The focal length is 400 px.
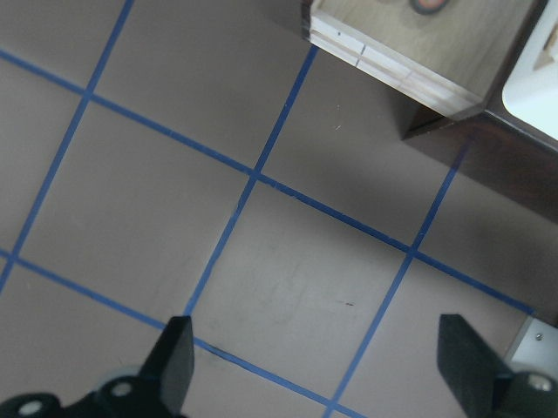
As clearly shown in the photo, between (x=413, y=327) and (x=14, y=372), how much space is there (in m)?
0.54

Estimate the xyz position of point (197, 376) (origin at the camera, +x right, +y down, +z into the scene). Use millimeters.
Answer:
(-115, 227, 541)

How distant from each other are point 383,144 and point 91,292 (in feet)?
1.43

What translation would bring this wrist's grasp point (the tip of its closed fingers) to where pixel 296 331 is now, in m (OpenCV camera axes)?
(0.006, 0.109, 0.386)

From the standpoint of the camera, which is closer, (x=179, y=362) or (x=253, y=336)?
(x=179, y=362)

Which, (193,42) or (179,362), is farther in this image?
(193,42)

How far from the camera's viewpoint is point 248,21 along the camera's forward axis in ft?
1.75

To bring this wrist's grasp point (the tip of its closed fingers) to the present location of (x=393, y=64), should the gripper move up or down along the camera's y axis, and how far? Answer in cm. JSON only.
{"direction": "up", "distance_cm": 20.8}

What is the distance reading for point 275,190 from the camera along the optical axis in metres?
0.54

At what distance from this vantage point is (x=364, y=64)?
1.546 ft

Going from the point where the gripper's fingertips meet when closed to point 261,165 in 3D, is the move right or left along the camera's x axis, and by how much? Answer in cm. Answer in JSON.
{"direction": "left", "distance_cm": 4.1}

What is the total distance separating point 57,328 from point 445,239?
53.4 centimetres

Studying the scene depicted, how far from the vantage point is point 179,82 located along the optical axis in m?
0.53

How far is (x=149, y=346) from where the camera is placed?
0.54 metres

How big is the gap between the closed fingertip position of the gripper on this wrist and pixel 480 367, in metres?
0.07

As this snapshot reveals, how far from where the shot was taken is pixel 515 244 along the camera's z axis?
21.85 inches

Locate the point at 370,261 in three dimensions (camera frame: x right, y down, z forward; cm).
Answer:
(11.8, 7.3, 54.8)

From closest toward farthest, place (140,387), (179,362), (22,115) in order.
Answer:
(140,387), (179,362), (22,115)

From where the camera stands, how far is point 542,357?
21.92 inches

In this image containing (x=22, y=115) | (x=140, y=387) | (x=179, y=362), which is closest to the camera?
(x=140, y=387)

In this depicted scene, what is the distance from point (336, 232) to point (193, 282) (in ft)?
0.67

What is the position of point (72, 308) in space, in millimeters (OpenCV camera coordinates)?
(-278, 134, 533)

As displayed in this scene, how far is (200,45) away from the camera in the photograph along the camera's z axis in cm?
53.0

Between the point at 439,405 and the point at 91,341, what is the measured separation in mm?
482

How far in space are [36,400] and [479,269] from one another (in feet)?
1.86

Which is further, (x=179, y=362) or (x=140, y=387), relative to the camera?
(x=179, y=362)

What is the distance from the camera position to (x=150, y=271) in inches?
21.11
